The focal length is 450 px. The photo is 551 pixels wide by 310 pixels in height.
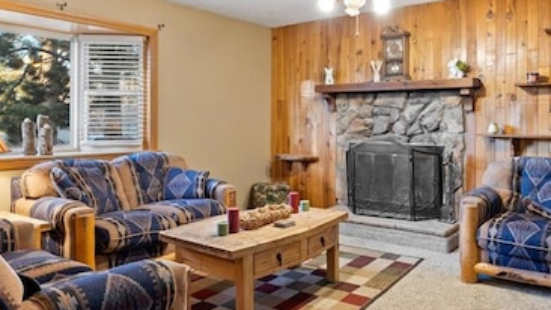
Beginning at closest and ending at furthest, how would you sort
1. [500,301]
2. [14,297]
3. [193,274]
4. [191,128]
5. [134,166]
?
[14,297] → [500,301] → [193,274] → [134,166] → [191,128]

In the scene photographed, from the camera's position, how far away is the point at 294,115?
225 inches

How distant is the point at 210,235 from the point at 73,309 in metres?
1.36

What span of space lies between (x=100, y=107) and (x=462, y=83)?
3502mm

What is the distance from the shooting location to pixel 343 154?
5.17 metres

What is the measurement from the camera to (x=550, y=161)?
11.1 ft

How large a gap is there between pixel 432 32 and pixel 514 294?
2689 mm

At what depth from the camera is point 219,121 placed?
5.25m

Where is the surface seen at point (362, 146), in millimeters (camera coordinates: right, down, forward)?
(988, -99, 4959)

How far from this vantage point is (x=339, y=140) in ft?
17.1

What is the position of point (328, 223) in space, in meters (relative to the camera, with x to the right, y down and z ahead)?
(0.39, 0.48, 3.16)

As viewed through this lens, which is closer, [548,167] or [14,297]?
[14,297]

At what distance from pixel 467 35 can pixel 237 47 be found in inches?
105

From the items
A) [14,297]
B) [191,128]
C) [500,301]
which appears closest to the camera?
[14,297]

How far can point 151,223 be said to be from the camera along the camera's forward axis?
11.2 feet

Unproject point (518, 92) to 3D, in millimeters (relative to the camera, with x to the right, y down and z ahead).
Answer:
(2315, -592, 3981)

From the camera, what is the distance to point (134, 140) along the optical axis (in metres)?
4.58

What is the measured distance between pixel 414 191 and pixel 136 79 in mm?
3032

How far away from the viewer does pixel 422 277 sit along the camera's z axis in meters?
3.39

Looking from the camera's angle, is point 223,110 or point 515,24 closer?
point 515,24

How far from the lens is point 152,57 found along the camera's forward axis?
4521 mm

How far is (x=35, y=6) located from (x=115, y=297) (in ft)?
10.0

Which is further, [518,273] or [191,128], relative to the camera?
[191,128]
